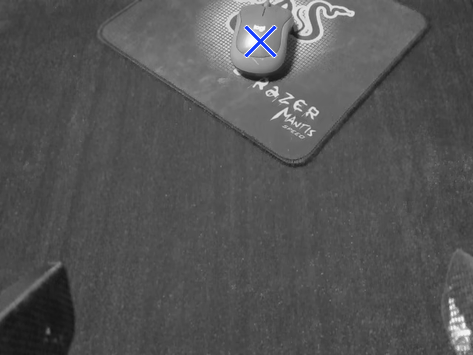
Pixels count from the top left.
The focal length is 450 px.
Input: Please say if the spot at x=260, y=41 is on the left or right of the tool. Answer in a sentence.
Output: The answer is right.
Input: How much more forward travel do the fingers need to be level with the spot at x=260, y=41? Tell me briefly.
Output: 340 millimeters forward.
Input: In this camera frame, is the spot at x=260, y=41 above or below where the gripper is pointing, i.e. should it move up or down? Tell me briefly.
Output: In the picture, up.
